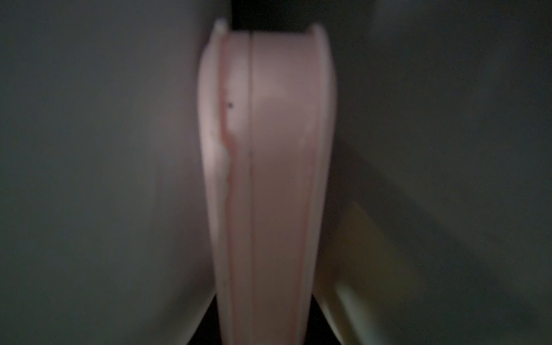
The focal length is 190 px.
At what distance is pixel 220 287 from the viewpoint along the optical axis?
0.217ft

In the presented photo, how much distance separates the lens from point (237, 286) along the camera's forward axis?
0.07m

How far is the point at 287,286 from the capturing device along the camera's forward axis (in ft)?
0.21

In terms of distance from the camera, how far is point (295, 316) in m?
0.07

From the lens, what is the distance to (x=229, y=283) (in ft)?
0.21

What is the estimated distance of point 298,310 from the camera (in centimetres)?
6.8

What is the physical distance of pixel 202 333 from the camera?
0.06 m
